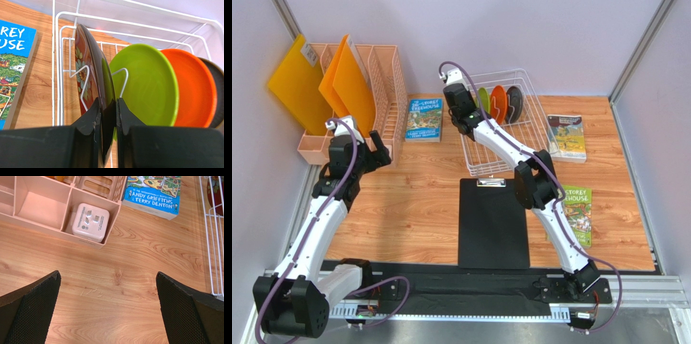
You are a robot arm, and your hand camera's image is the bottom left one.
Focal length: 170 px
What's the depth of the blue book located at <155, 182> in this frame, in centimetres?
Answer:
38.2 centimetres
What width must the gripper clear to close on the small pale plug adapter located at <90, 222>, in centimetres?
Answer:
5.6 centimetres
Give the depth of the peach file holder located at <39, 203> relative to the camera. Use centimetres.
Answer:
30.3 centimetres
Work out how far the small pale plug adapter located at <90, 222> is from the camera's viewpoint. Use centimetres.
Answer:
28.3 centimetres
